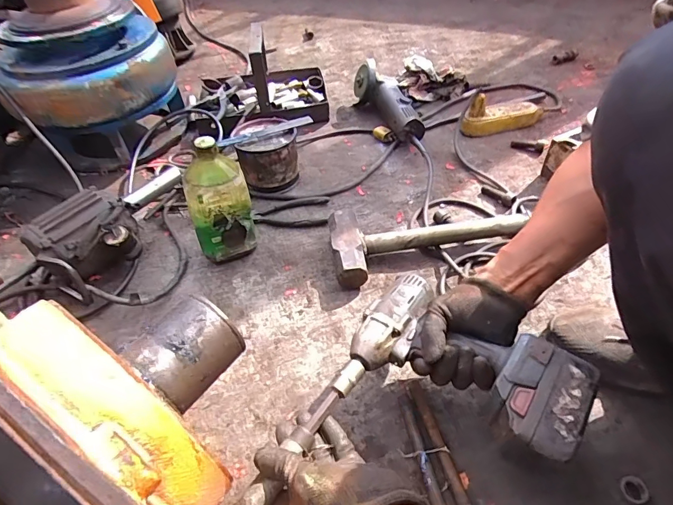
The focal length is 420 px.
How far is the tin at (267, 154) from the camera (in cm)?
83.7
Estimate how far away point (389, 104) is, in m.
0.913
